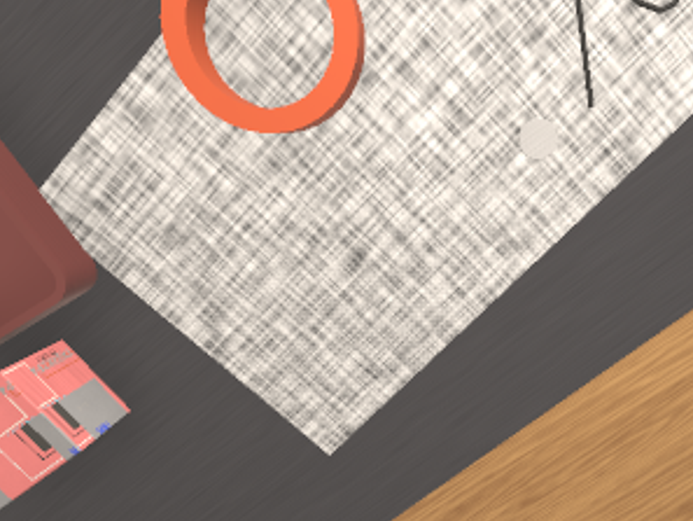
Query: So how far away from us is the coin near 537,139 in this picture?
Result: 13.7 inches
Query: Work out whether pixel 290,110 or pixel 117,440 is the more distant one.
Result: Pixel 117,440
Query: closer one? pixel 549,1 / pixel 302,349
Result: Pixel 549,1
